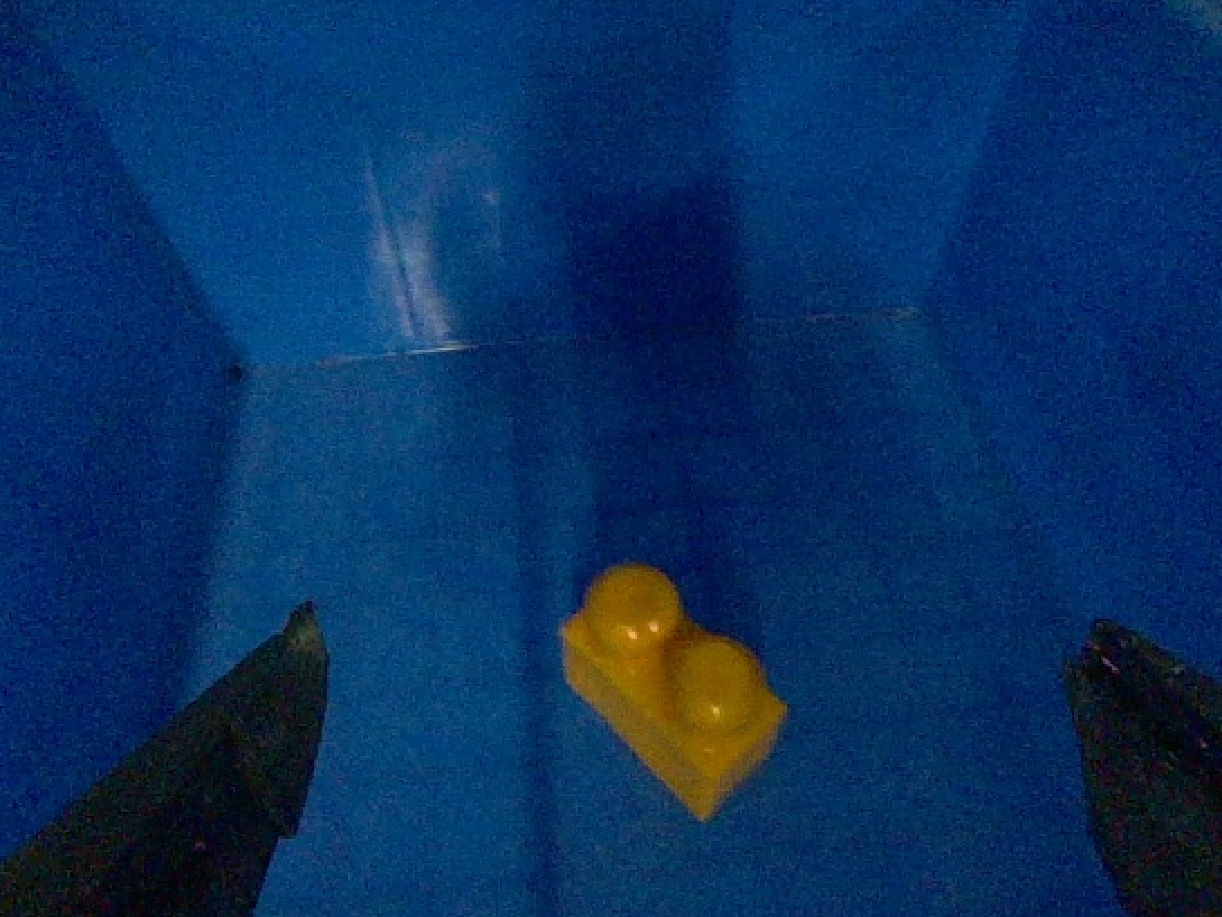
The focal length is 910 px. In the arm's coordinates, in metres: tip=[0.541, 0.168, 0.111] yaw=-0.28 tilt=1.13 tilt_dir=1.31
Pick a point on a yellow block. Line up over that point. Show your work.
Yellow block: at (671, 682)
Where the gripper would land: (684, 910)
Error right in the image ≈ 0.000 m
Error up in the image ≈ 0.048 m
Image right, in the arm's axes = (cos(yaw), sin(yaw)) = (cos(-0.28), sin(-0.28)) = (0.961, -0.276)
Image up, in the arm's axes = (-sin(yaw), cos(yaw)) = (0.276, 0.961)
Move = error right * image right + error up * image up = 0.000 * (0.961, -0.276) + 0.048 * (0.276, 0.961) = (0.013, 0.046) m
Target = tip + move = (0.541, 0.168) + (0.013, 0.046) = (0.554, 0.214) m
Length of the move = sqrt(0.013^2 + 0.046^2) = 0.048 m
Lined up to begin with (within 0.02 m)? 0.048 >= 0.02, so no
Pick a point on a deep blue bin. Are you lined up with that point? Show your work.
Deep blue bin: at (436, 176)
Where the gripper would land: (684, 910)
Error right in the image ≈ -0.074 m
Error up in the image ≈ 0.241 m
Image right, in the arm's axes = (cos(yaw), sin(yaw)) = (cos(-0.28), sin(-0.28)) = (0.961, -0.276)
Image up, in the arm's axes = (-sin(yaw), cos(yaw)) = (0.276, 0.961)
Move = error right * image right + error up * image up = -0.074 * (0.961, -0.276) + 0.241 * (0.276, 0.961) = (-0.005, 0.252) m
Target = tip + move = (0.541, 0.168) + (-0.005, 0.252) = (0.536, 0.420) m
Length of the move = sqrt((-0.005)^2 + 0.252^2) = 0.252 m
Lined up (within 0.02 m)? 0.252 >= 0.02, so no
